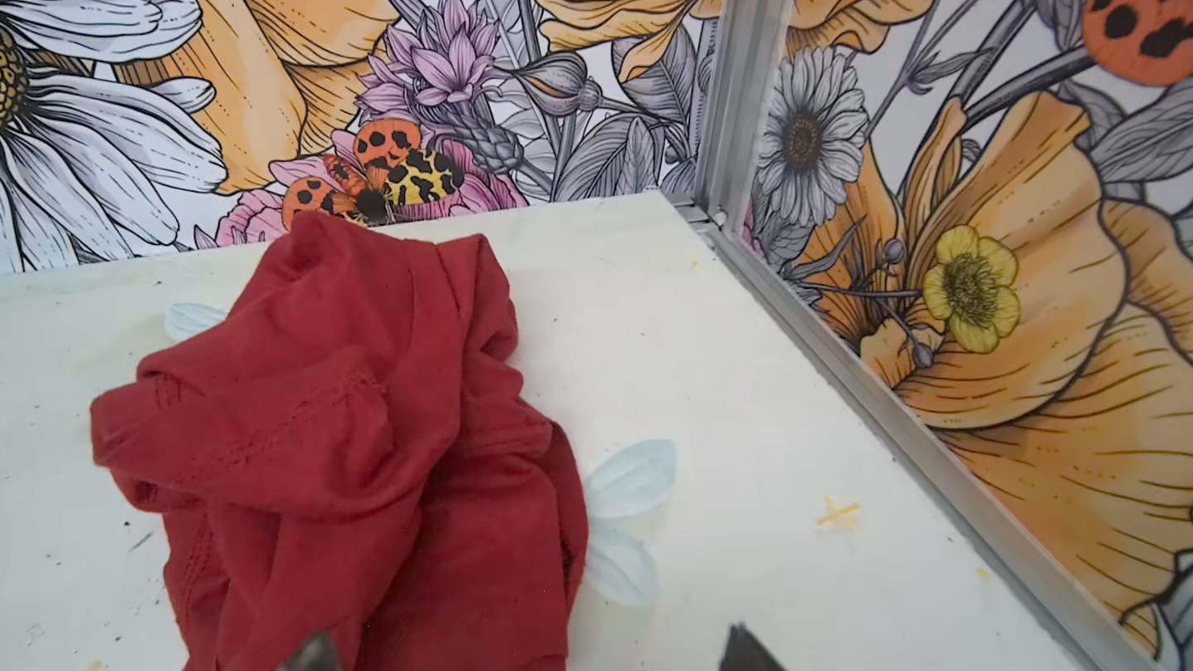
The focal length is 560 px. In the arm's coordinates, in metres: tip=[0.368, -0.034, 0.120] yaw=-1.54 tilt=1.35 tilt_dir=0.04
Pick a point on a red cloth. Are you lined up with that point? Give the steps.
Red cloth: pixel (350, 474)
Going straight down, the gripper lands: below the image
Gap right in the image ≈ -0.058 m
Gap up in the image ≈ 0.076 m
Image right, in the arm's axes = (cos(yaw), sin(yaw)) = (cos(-1.54), sin(-1.54)) = (0.031, -1.000)
Image up, in the arm's axes = (-sin(yaw), cos(yaw)) = (1.000, 0.031)
Move = gap right × image right + gap up × image up = -0.058 × (0.031, -1.000) + 0.076 × (1.000, 0.031) = (0.074, 0.060) m
New position = tip + move = (0.368, -0.034) + (0.074, 0.060) = (0.442, 0.026) m
Length of the move = √(0.074² + 0.060²) = 0.095 m
Lined up (within 0.02 m)? 0.095 ≥ 0.02, so no
